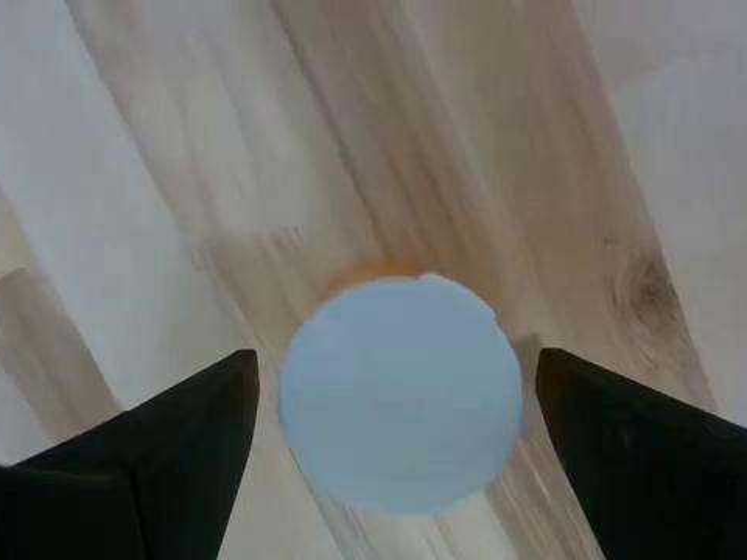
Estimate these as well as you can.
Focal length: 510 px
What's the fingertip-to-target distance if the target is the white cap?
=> 0.7 inches.
